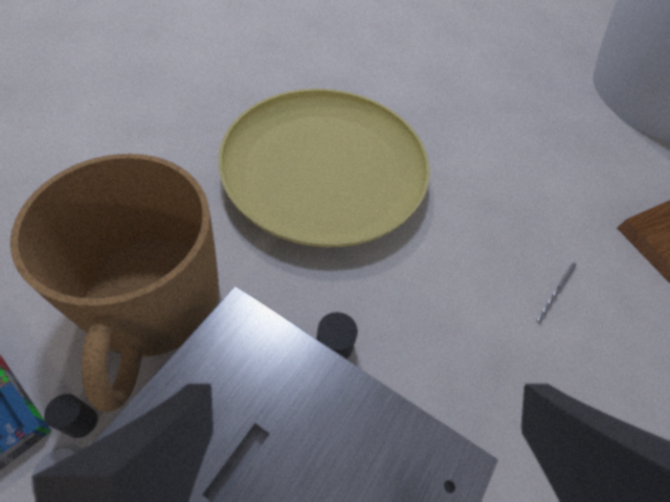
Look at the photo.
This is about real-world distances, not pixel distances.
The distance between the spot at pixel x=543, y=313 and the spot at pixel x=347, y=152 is 7 inches.
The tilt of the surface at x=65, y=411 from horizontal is 0 degrees.
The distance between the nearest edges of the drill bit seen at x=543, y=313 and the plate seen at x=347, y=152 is 4 inches.
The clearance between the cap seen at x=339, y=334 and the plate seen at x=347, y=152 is 2 inches.
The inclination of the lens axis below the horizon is 57 degrees.
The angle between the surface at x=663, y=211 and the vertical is 90 degrees.
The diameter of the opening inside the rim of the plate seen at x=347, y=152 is 6 inches.
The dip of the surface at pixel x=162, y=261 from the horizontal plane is 0 degrees.
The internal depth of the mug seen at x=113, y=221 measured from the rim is 3 inches.
